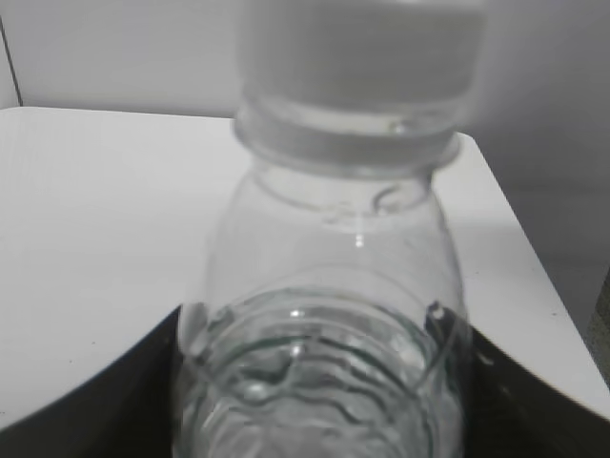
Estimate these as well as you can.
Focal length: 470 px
Operator: Check whether pixel 45,391 lies at a greater depth than pixel 221,80.
Robot: No.
Operator: Is pixel 539,48 more in the foreground than pixel 209,196?
Robot: No.
Operator: Need depth of pixel 464,40 from the camera.
Robot: Roughly 52.7 cm.
Operator: Depth-wise, pixel 29,149 or pixel 453,124: which comes first?
Robot: Pixel 29,149.
